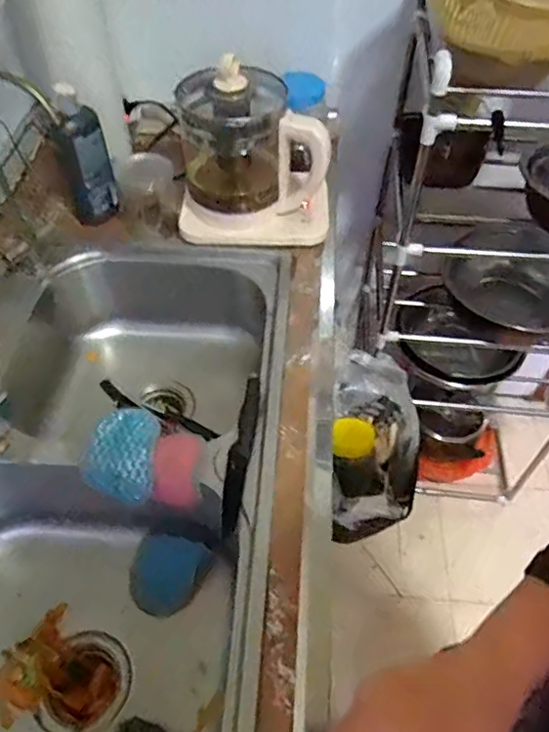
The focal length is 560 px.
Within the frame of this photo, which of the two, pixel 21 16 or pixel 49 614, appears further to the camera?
pixel 21 16

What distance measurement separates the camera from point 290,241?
85.5 centimetres

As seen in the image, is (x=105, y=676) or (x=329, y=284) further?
(x=329, y=284)

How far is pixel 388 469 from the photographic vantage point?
0.83 metres

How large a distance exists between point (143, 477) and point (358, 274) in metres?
0.87

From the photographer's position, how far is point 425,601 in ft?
4.22

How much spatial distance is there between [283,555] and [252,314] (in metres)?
0.43

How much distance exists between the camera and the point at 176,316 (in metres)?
0.91

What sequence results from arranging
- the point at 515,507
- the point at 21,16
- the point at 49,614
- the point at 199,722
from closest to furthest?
1. the point at 199,722
2. the point at 49,614
3. the point at 21,16
4. the point at 515,507

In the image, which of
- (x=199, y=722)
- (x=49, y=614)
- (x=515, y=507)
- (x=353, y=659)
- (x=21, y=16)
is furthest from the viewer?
(x=515, y=507)

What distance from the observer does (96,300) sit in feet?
2.84

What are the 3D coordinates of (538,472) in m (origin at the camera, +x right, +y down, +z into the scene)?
(0.677, 0.274, 1.425)

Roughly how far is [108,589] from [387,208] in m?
0.85

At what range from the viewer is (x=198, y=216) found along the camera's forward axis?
86.9 cm

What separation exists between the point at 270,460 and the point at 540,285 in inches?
26.47

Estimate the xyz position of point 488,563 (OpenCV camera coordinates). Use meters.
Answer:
(0.518, 0.477, 1.343)

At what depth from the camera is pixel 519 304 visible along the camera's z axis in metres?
1.05

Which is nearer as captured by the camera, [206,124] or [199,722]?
[199,722]

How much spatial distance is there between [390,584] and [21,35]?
50.22 inches

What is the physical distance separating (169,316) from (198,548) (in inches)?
14.90

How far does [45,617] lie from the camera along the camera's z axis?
692 millimetres

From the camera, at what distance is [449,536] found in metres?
1.38

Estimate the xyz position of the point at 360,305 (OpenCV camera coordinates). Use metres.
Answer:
(0.209, -0.148, 1.347)
